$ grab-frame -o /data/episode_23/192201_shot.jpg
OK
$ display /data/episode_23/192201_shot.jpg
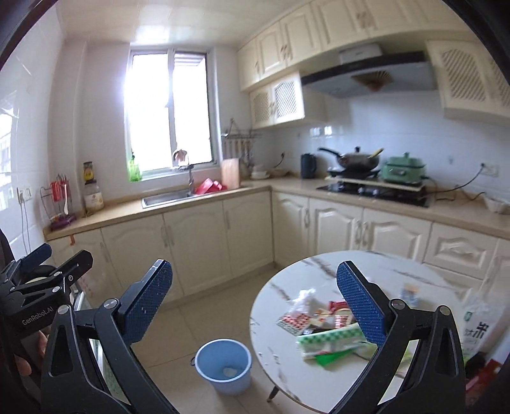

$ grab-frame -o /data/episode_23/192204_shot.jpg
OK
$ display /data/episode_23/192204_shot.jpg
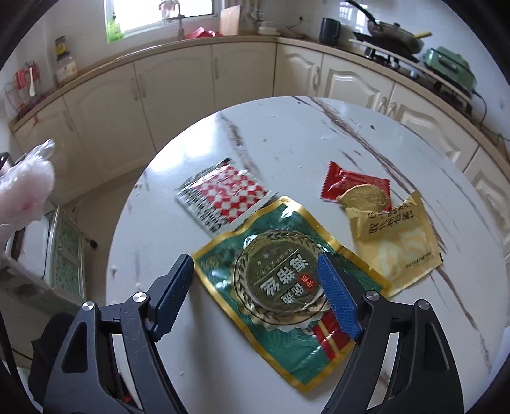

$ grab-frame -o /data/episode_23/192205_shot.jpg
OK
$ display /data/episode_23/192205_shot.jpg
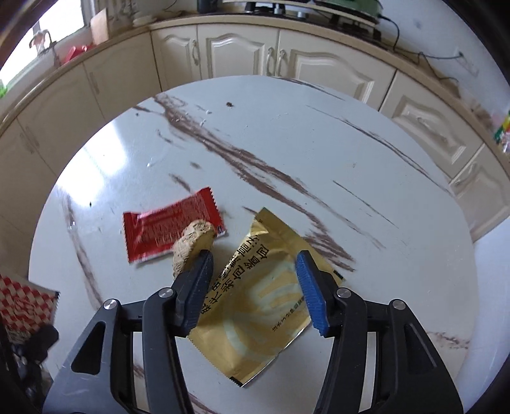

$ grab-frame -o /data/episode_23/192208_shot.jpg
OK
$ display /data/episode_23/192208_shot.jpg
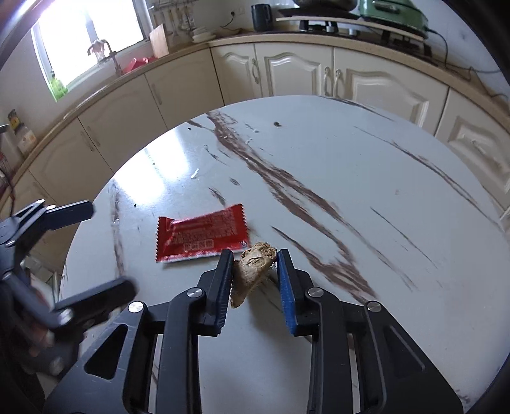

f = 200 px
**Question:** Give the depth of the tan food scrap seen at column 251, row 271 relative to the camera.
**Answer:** 12 cm.

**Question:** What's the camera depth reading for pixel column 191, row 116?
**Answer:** 118 cm.

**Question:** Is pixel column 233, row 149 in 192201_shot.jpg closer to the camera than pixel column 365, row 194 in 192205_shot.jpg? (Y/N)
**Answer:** N.

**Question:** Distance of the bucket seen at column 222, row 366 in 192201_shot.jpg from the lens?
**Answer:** 74 cm.

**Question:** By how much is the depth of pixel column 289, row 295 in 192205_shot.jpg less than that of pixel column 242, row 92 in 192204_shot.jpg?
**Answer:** 105 cm.

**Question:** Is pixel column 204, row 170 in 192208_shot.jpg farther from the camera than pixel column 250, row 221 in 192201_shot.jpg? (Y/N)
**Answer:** N.

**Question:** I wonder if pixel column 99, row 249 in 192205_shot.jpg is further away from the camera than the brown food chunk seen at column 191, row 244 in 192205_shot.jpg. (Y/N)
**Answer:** Y.

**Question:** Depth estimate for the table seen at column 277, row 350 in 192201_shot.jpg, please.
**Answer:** 30 cm.

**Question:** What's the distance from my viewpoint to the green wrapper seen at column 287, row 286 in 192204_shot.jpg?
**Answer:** 12 cm.

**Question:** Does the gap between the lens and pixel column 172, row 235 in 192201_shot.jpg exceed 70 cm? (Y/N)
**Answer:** Y.

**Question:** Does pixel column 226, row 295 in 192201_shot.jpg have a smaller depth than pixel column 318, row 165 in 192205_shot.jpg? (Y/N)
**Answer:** N.

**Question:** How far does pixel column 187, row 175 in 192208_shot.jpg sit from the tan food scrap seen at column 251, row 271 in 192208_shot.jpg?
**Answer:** 15 cm.

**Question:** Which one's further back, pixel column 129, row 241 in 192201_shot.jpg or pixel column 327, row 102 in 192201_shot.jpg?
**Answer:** Pixel column 327, row 102 in 192201_shot.jpg.

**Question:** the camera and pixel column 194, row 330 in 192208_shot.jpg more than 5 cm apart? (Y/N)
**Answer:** Y.

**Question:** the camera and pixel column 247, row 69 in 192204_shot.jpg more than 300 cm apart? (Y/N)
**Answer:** N.

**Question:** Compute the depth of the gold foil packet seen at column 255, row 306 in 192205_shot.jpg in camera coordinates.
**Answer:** 11 cm.

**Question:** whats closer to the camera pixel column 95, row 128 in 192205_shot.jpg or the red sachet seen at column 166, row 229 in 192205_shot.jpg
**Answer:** The red sachet seen at column 166, row 229 in 192205_shot.jpg.

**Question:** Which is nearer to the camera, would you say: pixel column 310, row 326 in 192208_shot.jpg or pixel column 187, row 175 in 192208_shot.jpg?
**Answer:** Pixel column 310, row 326 in 192208_shot.jpg.

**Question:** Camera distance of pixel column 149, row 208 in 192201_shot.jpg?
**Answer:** 115 cm.

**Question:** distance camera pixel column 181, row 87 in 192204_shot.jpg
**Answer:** 94 cm.

